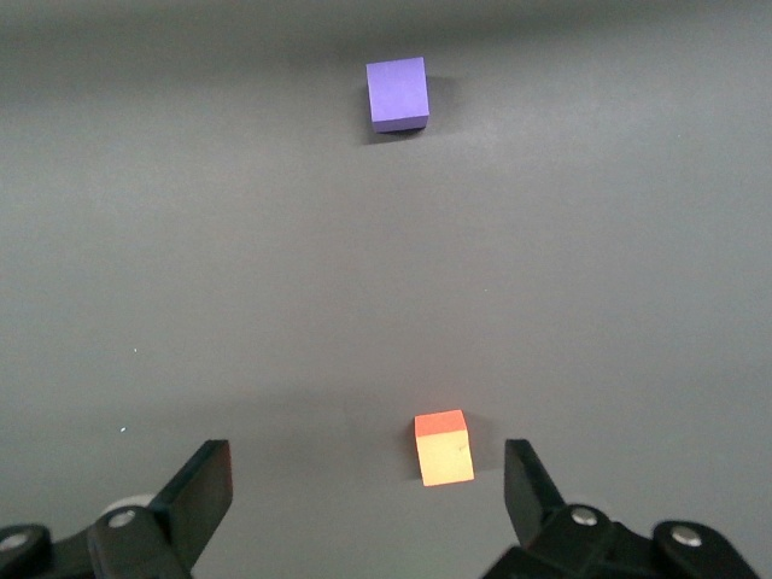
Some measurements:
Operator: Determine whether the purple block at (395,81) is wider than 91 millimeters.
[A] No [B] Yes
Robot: A
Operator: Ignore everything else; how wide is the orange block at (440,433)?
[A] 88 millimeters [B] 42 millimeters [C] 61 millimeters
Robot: C
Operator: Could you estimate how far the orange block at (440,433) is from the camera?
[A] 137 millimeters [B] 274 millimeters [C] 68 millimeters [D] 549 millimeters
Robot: D
